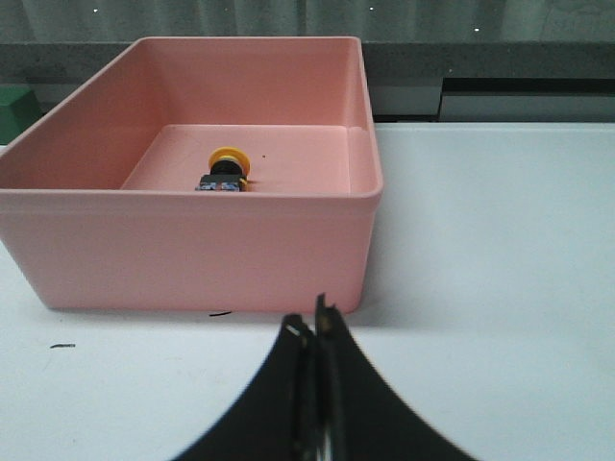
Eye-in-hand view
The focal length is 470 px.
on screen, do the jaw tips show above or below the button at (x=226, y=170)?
Below
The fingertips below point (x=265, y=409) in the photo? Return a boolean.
False
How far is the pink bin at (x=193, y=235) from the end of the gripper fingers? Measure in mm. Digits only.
176
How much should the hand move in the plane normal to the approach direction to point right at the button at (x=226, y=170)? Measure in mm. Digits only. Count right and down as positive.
-74, 35
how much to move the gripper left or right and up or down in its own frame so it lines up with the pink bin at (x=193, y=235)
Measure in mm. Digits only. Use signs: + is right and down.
-69, 36
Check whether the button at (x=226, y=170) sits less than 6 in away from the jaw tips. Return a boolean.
False
